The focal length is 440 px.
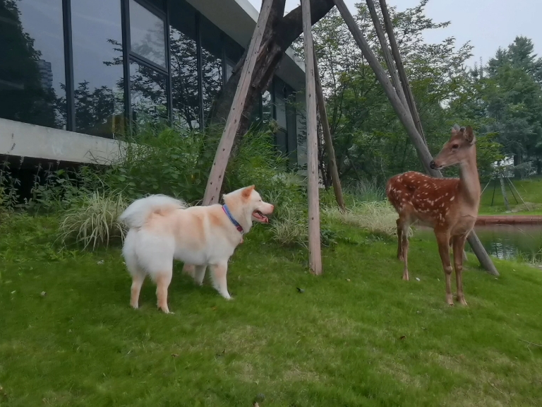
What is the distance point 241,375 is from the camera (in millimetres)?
2576

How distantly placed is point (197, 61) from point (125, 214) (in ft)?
28.1

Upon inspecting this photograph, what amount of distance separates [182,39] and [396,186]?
23.7 feet

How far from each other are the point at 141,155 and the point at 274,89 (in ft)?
36.3

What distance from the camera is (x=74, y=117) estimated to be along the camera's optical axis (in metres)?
7.11

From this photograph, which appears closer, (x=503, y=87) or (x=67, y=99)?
(x=67, y=99)

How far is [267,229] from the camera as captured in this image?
5961mm

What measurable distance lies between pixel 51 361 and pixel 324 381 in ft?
5.34

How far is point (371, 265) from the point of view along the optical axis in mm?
5253

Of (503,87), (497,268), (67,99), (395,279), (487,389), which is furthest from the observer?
(503,87)

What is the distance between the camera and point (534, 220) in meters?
13.4

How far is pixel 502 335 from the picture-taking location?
3.48m

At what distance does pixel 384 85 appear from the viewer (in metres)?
5.34

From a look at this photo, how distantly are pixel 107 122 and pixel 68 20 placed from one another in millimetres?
1692

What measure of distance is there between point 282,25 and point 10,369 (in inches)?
207

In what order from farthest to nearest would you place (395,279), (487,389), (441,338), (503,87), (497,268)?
(503,87) > (497,268) > (395,279) > (441,338) > (487,389)

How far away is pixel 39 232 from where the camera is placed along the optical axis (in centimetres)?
505

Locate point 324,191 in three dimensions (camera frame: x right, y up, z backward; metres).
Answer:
(1.22, 0.26, -9.85)

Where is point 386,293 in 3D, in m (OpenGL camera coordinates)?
(1.13, -0.88, -4.25)

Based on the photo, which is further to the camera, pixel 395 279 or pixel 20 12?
pixel 20 12

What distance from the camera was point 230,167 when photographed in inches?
229

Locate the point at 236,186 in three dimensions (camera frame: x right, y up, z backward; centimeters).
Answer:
(-46, 22, -594)

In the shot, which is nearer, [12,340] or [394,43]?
[12,340]
